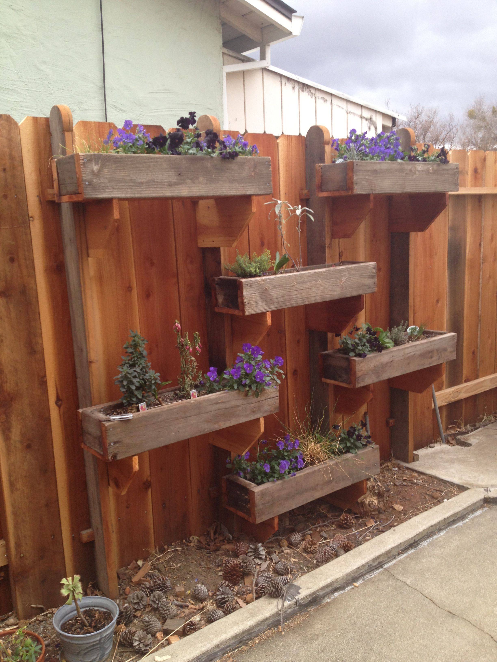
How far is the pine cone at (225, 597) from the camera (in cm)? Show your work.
Endpoints: (215, 601), (233, 592)
Physical size ≈ 9.1 cm
Size in pixels = √((233 - 215)² + (601 - 592)²) = 20 px
Focal length ≈ 550 px
Depth = focal length · physical size / size in pixels = 550 · 9.1 / 20 = 250.2 cm
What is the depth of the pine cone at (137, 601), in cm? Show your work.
Endpoints: (127, 598), (148, 598)
Physical size ≈ 9.6 cm
Size in pixels = 148 - 127 = 21 px
Depth = focal length · physical size / size in pixels = 550 · 9.6 / 21 = 251.4 cm
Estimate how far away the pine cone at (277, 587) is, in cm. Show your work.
Endpoints: (267, 583), (288, 583)
Physical size ≈ 9.3 cm
Size in pixels = 288 - 267 = 21 px
Depth = focal length · physical size / size in pixels = 550 · 9.3 / 21 = 243.6 cm
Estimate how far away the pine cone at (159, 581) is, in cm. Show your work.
Endpoints: (148, 588), (172, 588)
Physical size ≈ 11.0 cm
Size in pixels = 172 - 148 = 24 px
Depth = focal length · physical size / size in pixels = 550 · 11.0 / 24 = 252.1 cm
